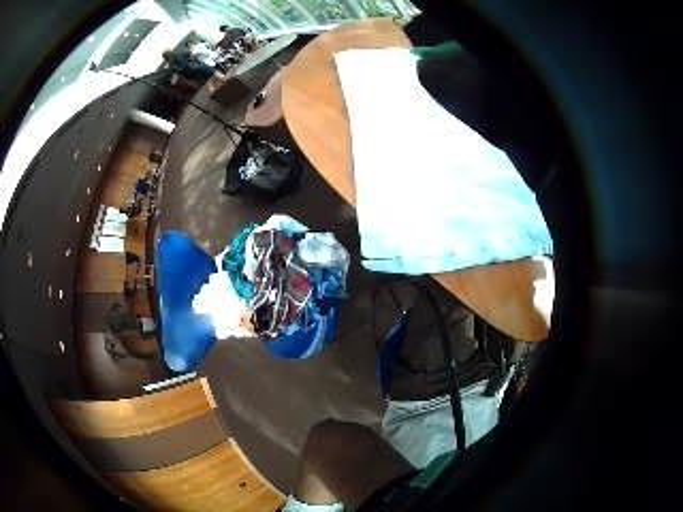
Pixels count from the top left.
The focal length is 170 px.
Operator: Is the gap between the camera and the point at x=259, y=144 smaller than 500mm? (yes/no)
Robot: no
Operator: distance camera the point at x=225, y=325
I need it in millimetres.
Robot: Maybe 514mm.
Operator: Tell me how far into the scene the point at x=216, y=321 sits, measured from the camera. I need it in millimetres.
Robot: Around 511mm.
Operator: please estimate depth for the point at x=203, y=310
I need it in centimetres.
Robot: Around 50.2cm.
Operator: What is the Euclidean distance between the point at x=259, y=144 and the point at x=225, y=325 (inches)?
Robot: Somewhere around 43.8in.
